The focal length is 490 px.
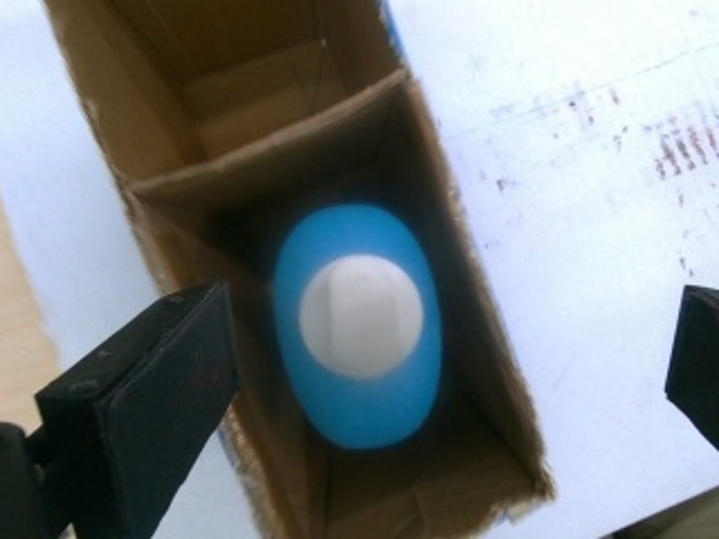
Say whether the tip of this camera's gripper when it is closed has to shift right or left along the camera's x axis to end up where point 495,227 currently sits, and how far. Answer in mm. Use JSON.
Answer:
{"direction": "right", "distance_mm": 74}

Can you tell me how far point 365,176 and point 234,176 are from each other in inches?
5.03

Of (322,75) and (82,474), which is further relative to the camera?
(322,75)

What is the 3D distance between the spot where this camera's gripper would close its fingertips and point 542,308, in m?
0.247

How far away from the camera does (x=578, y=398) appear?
13.12 inches

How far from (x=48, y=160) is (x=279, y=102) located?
155 millimetres

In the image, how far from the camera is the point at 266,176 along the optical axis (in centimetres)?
23.5

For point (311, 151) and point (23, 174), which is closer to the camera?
point (311, 151)

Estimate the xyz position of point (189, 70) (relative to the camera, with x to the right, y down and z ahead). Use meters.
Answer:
(-0.107, -0.126, 0.317)

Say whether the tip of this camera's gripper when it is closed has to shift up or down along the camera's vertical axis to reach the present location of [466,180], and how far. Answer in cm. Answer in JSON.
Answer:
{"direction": "up", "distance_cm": 6.8}

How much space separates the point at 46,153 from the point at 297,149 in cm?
21.6

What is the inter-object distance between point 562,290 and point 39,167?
0.360 meters

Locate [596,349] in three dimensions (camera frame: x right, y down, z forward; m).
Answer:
(0.169, 0.057, 0.333)

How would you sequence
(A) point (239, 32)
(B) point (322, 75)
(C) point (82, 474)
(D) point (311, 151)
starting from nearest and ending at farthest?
(C) point (82, 474)
(D) point (311, 151)
(A) point (239, 32)
(B) point (322, 75)

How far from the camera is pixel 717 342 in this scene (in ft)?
0.255

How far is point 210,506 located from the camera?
13.20 inches

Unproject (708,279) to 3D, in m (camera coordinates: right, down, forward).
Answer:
(0.257, 0.007, 0.336)

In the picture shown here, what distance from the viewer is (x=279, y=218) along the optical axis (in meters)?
0.327

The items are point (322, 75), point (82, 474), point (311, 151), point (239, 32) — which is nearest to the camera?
point (82, 474)

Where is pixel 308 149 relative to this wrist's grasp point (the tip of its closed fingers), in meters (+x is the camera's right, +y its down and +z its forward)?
(-0.042, -0.060, 0.106)

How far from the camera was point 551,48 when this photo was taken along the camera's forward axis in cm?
33.0

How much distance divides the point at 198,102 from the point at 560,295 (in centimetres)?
27.6

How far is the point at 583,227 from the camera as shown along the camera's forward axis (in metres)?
0.332

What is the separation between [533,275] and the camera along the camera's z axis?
1.087 feet

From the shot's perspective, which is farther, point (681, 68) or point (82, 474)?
point (681, 68)

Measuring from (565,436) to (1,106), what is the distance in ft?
1.439

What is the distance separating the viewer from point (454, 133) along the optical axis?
0.329 meters
